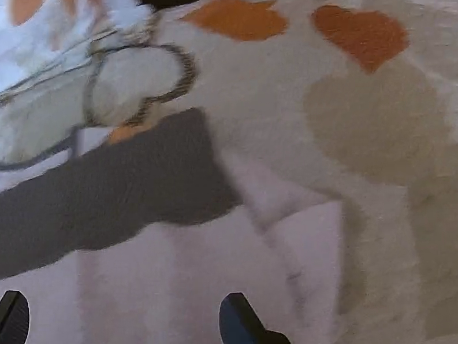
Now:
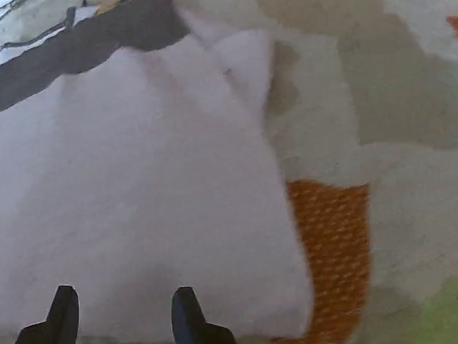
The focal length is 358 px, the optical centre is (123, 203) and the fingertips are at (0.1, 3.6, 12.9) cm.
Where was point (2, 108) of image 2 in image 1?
[4, 274]
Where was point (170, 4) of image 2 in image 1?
[210, 148]
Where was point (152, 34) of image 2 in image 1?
[192, 198]
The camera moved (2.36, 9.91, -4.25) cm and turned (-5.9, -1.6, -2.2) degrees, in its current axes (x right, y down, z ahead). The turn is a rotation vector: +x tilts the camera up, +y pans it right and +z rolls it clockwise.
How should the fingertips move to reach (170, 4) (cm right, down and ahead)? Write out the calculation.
Match in image 1: (210, 148)
Lens distortion: too large to triangulate
Depth ≈ 23.9 cm
Right of the camera ≈ 3.6 cm
Down from the camera ≈ -15.1 cm
From the fingertips = (right, down, depth) − fingertips = (3.6, -15.1, 23.9) − (0.1, 3.6, 12.9) = (3.5, -18.7, 11.0) cm
Would closing now pinch that exact spot? no
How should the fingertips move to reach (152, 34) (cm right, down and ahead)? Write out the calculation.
Match in image 1: (192, 198)
Lens distortion: too large to triangulate
Depth ≈ 23.2 cm
Right of the camera ≈ 2.1 cm
Down from the camera ≈ -11.9 cm
From the fingertips = (right, down, depth) − fingertips = (2.1, -11.9, 23.2) − (0.1, 3.6, 12.9) = (2.0, -15.5, 10.3) cm
Would closing now pinch that exact spot? no
